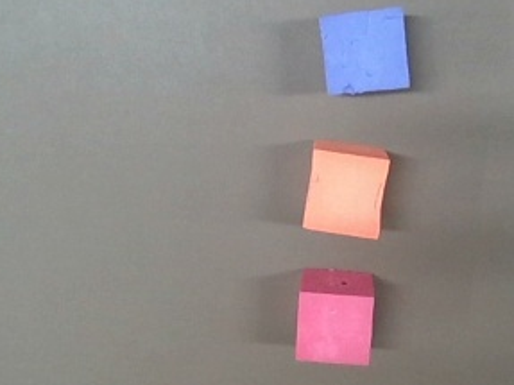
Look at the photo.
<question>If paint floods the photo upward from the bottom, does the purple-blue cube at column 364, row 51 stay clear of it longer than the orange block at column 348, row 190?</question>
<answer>yes</answer>
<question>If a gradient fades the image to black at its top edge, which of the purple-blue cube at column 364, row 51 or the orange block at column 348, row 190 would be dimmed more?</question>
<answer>the purple-blue cube</answer>
